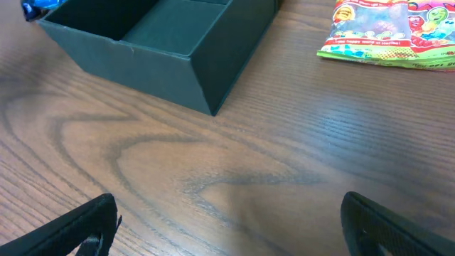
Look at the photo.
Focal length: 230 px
Which ways, and how much each, should the gripper shift so its fingertips land on the Haribo packet at (389, 32)?
Answer: Right by 16.3 cm, up by 6.2 cm and forward by 17.6 cm.
